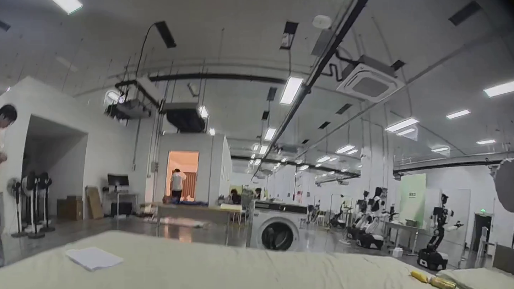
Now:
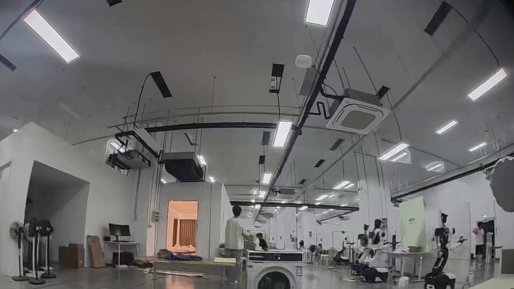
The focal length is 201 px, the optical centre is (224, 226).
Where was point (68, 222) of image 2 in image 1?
[66, 174]
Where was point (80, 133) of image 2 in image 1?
[77, 85]
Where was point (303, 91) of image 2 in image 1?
[316, 51]
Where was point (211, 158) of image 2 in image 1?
[214, 110]
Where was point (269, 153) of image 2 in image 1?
[274, 109]
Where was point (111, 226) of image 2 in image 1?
[109, 177]
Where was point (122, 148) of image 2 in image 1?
[122, 99]
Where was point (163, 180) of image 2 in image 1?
[163, 131]
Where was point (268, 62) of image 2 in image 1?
[281, 19]
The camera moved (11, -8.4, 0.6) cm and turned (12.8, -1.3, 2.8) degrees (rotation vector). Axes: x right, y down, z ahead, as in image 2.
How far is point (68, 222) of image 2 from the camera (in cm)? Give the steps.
In image 1: (66, 174)
Lens distortion: too large to triangulate
Depth by eye ≈ 450.1 cm
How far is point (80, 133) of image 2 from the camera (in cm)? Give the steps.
In image 1: (77, 85)
Lens distortion: too large to triangulate
Depth by eye ≈ 656.6 cm
